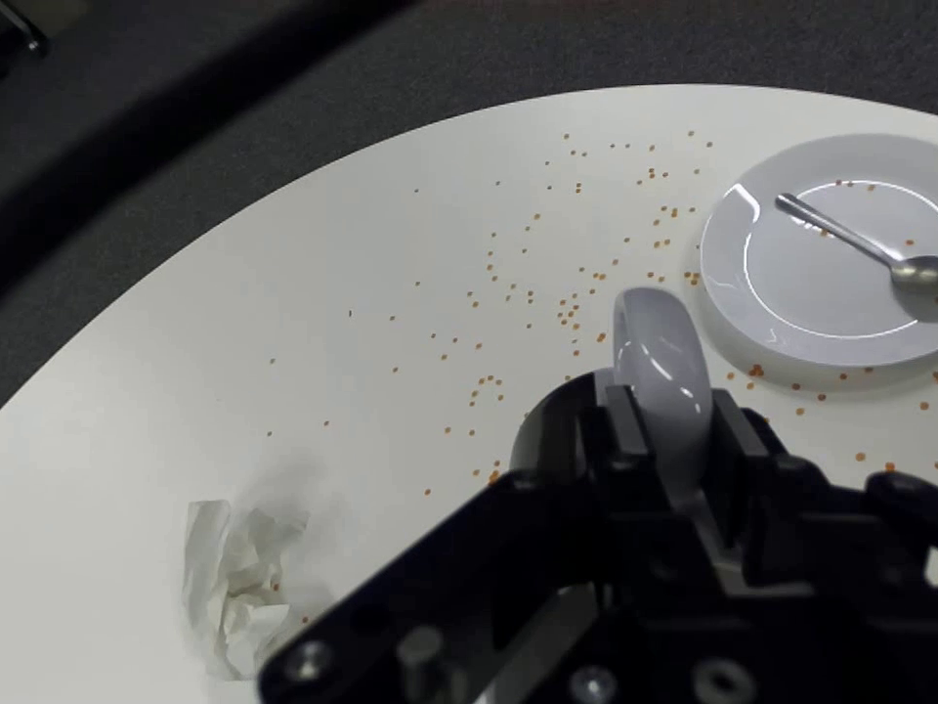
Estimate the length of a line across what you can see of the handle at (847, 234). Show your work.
Actual span ≈ 9.6 cm
Edge pixels: (776, 197), (900, 262)
Apparent span = √((900 − 776)² + (262 − 197)²) = 140 px
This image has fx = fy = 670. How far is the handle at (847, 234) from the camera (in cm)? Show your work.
Depth = focal length × actual span / apparent span = 670 × 9.6 / 140 = 45.9 cm
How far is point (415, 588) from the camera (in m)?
0.094
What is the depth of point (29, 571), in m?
0.556
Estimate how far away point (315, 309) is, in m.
0.601
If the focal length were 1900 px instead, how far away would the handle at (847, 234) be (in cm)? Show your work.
Depth = focal length × actual span / apparent span = 1900 × 9.6 / 140 = 130.3 cm
